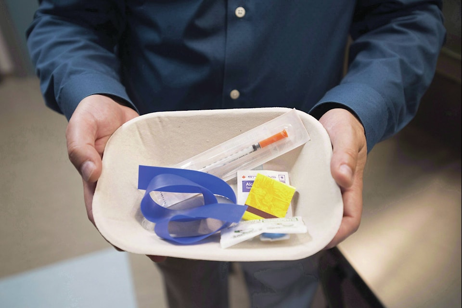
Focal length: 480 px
wondering how long the clear plastic syringe wrapper is
(Unit: mm)
171mm.
Do you know how wide the clear plastic syringe wrapper is (mm)?
36mm.
Can you estimate how wide the yellow packet at pixel (268, 198) actually is (mm)?
45mm.
how long is the molded pulp tray actually, not in the image
(Unit: mm)
228mm.
